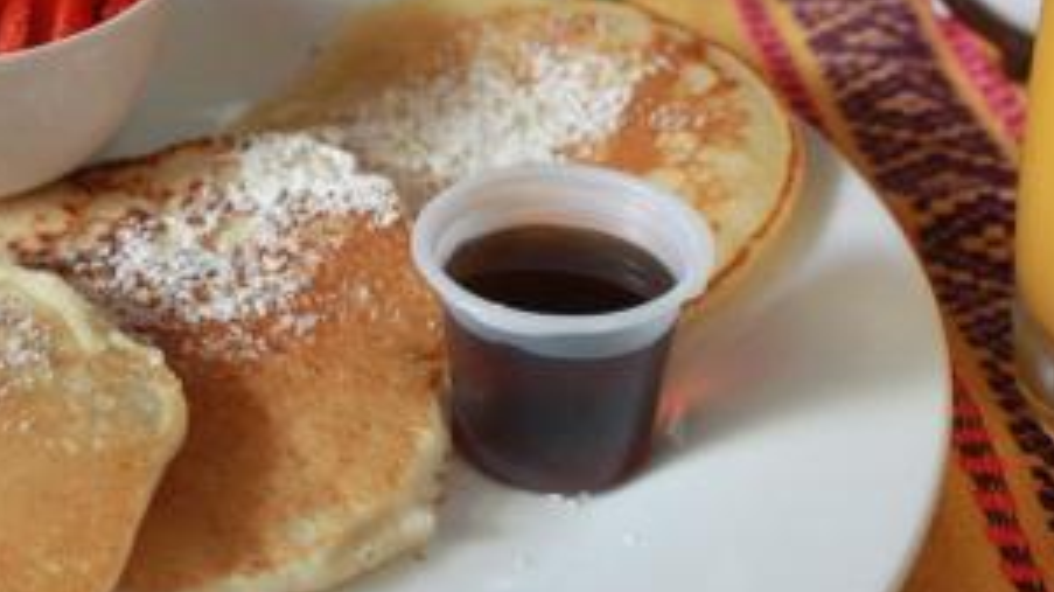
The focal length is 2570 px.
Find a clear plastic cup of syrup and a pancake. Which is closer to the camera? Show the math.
Clear plastic cup of syrup: pixel (558, 317), depth ≈ 47.1 cm
Pancake: pixel (551, 103), depth ≈ 55.5 cm
Depths: 47.1 < 55.5
Closer to the camera: clear plastic cup of syrup
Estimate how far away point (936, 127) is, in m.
0.590
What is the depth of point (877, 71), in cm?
61.3
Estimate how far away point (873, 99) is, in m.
0.602
